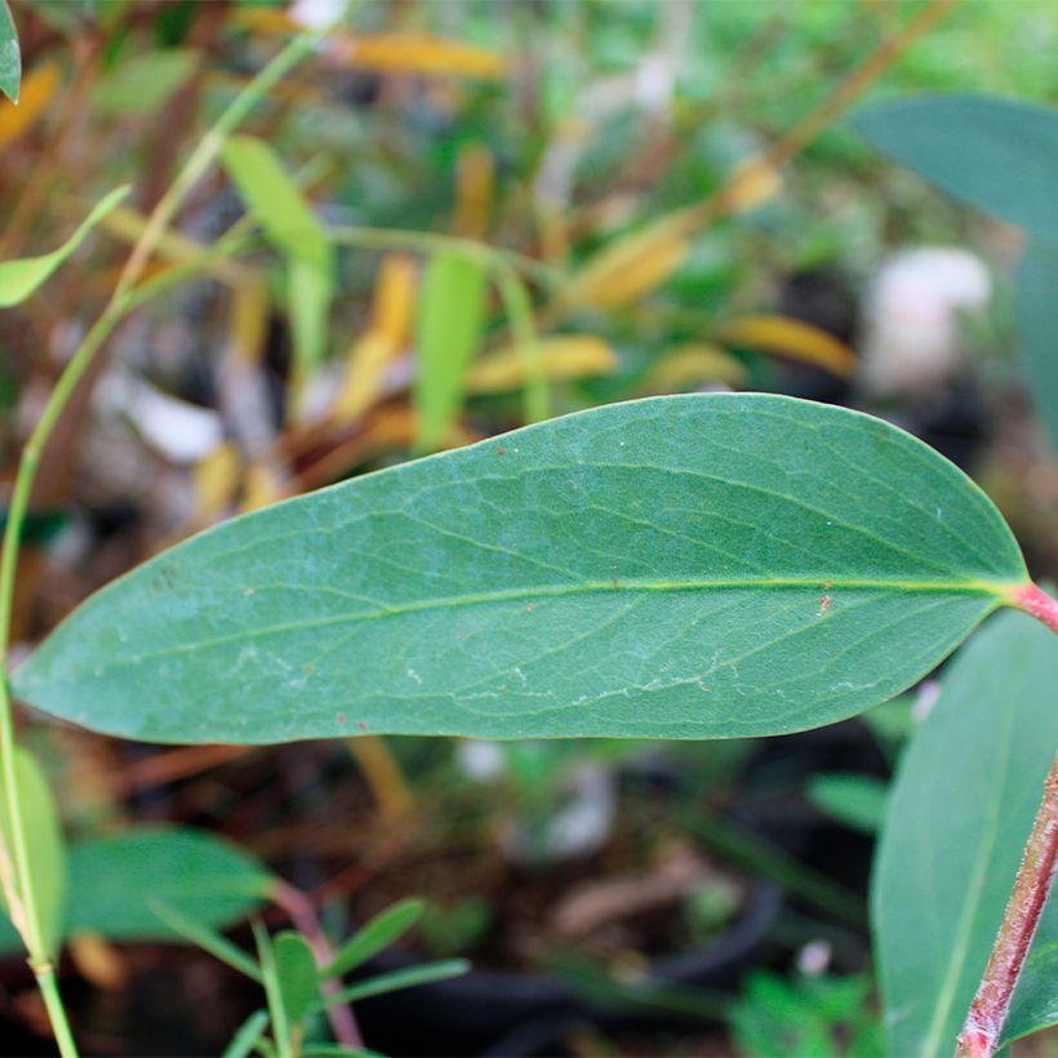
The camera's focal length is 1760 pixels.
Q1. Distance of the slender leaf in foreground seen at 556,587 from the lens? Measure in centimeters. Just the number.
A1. 17.1

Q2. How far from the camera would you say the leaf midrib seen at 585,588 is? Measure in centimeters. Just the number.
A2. 17.0

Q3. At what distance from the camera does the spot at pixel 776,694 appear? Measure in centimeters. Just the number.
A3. 16.9

